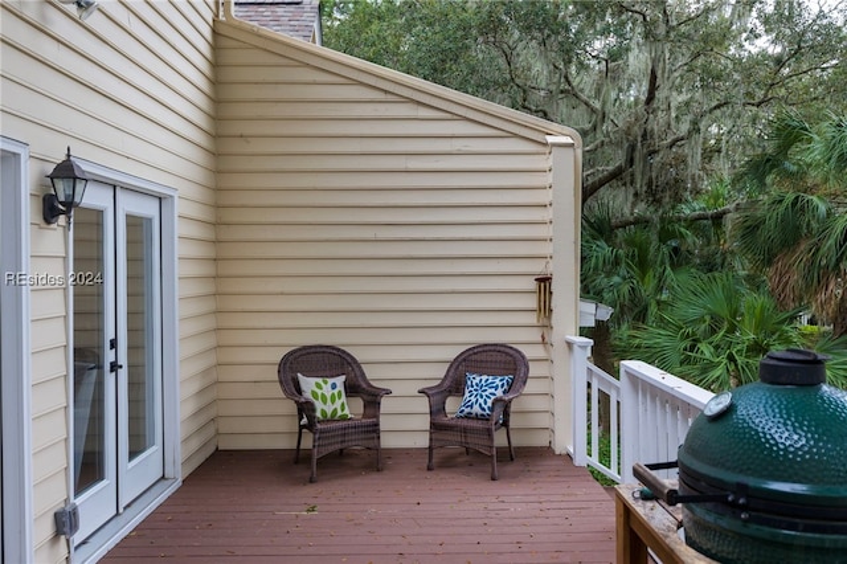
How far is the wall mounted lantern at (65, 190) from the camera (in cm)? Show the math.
Endpoints: (70, 149), (47, 224)
Real size ~ 32.3 cm
Size in the image = sqrt((70 - 47)**2 + (224 - 149)**2) = 78 px
Focal length ~ 610 px
Depth = focal length * real size / size in the image = 610 * 32.3 / 78 = 252.6 cm
